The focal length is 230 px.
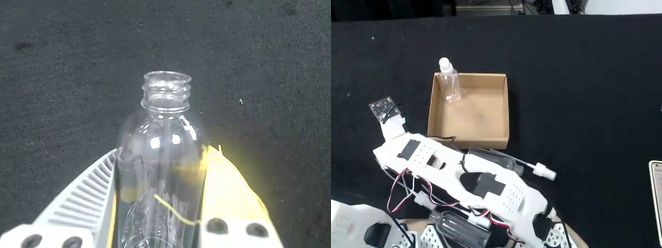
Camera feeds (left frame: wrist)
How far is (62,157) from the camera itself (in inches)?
8.65

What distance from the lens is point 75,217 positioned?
0.085 m

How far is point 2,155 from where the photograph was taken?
21.5 centimetres

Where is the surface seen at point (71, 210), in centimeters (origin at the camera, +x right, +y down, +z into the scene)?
(-3.5, 3.2, 8.7)

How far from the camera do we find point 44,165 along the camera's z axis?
0.218m

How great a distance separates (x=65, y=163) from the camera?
0.220 meters

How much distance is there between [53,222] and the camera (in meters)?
0.081

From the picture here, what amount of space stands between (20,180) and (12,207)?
0.026 metres

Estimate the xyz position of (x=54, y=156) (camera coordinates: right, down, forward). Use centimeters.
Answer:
(-10.3, 3.0, 21.9)

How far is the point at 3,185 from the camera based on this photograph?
0.702ft

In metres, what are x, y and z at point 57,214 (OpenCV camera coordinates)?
(-0.039, 0.032, 0.084)

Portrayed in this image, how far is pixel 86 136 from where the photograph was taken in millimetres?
221

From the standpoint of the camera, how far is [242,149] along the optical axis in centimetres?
23.2

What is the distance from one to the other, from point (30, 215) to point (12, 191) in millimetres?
28
